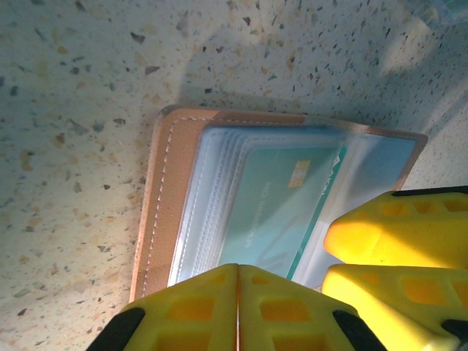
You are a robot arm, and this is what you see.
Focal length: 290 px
the teal credit card at pixel (285,183) vert. offset from the gripper axis, wrist cam - Up 0.023 m
the teal credit card at pixel (285,183) left or right of hand - Right
the teal credit card at pixel (285,183) distance to camera - 0.103 m
